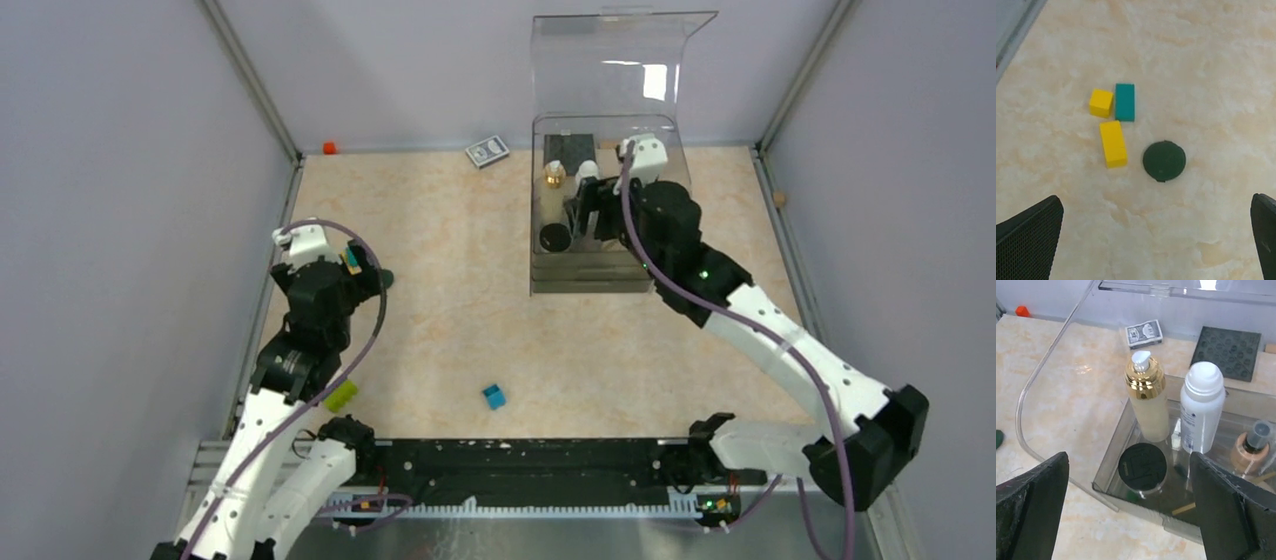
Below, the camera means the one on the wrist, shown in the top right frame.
open gripper how much for the dark green round disc at pixel (1164, 160) in millimeters? Tell me briefly. -> Looks like 51 mm.
What is the depth value of the teal block at pixel (1124, 102) in millimeters? Tell me briefly. -> It's about 417 mm away.
How far apart, point to point, are the teal block at pixel (1124, 102) and the dark green round disc at pixel (1164, 160) in millimeters? Tell me briefly. -> Around 91 mm.
